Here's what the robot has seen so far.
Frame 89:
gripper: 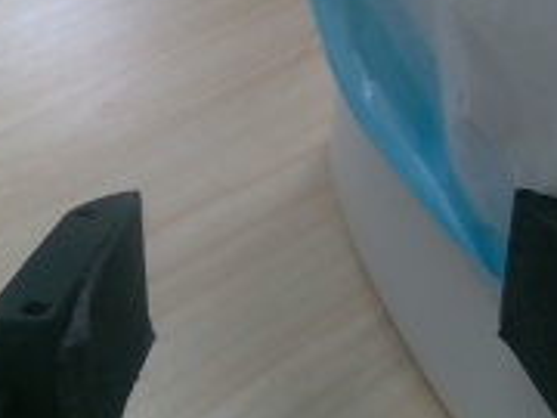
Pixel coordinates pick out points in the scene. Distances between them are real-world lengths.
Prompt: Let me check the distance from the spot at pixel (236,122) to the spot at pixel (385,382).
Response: It comes to 10.0 cm.

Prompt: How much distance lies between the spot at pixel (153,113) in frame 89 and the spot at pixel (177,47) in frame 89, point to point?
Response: I get 3.5 cm.

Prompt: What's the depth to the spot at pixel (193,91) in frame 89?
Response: I'd estimate 23.5 cm.

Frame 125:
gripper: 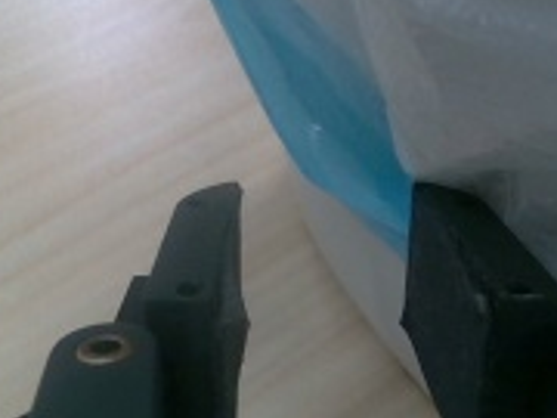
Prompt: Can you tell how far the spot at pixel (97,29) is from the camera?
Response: 24.8 cm from the camera.

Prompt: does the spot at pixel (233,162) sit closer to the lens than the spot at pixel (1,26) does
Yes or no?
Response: Yes

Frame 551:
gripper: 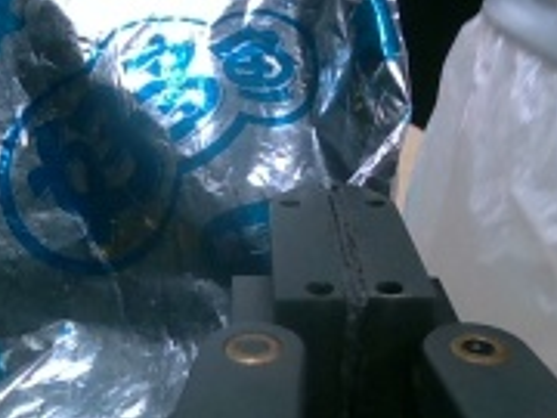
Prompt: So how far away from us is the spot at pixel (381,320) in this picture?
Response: The spot at pixel (381,320) sits about 8.2 cm away.

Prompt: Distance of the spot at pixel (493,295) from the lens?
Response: Close to 17.1 cm.

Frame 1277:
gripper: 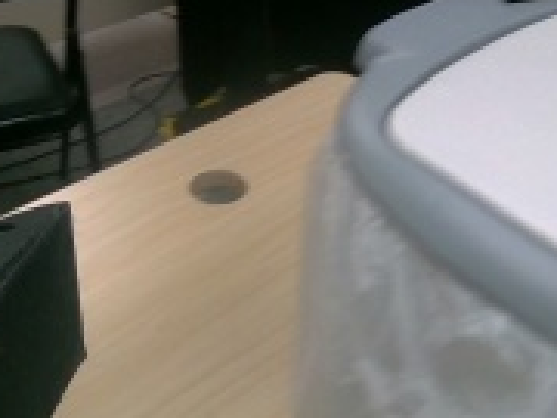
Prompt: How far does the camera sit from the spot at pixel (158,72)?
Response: Its depth is about 217.3 cm.

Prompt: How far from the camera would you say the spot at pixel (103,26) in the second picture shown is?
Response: About 24.9 cm from the camera.

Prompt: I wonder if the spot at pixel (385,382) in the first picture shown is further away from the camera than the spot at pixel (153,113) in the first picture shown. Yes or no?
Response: No

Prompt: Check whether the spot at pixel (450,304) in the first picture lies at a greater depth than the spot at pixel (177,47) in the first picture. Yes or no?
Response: No

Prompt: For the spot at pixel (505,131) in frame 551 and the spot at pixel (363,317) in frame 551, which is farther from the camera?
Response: Looks like the spot at pixel (505,131) in frame 551.

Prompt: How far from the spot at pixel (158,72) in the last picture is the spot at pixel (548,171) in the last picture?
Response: Estimated: 210.4 cm.

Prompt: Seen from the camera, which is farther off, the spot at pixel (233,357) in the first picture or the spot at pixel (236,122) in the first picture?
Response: The more distant is the spot at pixel (236,122) in the first picture.

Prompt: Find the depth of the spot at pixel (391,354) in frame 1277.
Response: 16.0 cm.

